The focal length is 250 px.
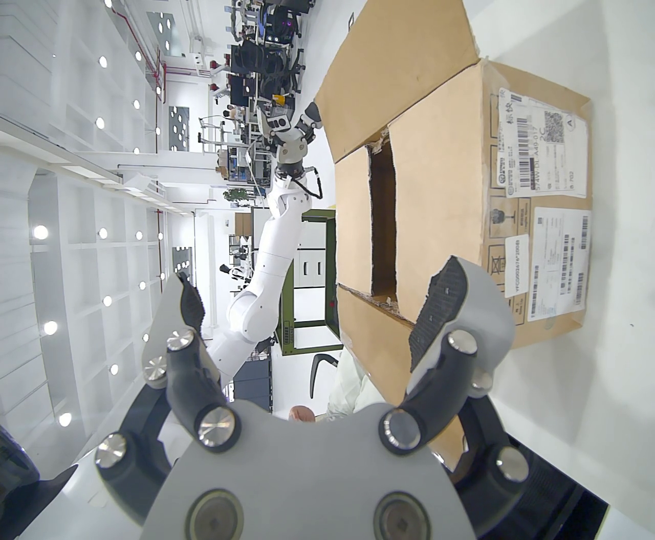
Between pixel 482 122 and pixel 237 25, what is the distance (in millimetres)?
6006

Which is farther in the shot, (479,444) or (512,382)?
(512,382)

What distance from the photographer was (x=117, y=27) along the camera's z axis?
420.9 centimetres

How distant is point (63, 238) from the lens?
3755mm

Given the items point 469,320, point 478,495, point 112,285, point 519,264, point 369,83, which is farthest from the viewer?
point 112,285

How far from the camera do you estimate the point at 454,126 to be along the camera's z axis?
0.196 m

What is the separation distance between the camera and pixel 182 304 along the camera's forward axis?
97 mm

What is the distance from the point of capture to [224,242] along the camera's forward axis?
638.6 cm

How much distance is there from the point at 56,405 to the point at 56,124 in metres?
4.369

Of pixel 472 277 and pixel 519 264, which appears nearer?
pixel 472 277

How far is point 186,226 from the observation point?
262.05 inches

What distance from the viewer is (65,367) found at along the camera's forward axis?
3.702 meters

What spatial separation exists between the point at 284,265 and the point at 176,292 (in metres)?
0.469

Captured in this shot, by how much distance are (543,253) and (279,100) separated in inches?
186.71

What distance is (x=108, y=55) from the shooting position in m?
4.116

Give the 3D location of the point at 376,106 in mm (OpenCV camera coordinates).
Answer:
(71, -188, 290)

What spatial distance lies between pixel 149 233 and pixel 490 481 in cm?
772.2

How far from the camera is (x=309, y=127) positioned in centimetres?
49.8

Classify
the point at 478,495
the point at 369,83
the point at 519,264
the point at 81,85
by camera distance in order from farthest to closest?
the point at 81,85 → the point at 369,83 → the point at 519,264 → the point at 478,495

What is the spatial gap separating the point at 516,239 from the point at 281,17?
4855 mm

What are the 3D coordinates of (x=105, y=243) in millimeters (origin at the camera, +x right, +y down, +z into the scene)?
(-4217, -331, 4689)

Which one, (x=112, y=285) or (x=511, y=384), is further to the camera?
(x=112, y=285)

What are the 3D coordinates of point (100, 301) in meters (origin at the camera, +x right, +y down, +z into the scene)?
(-4.180, 0.803, 4.532)
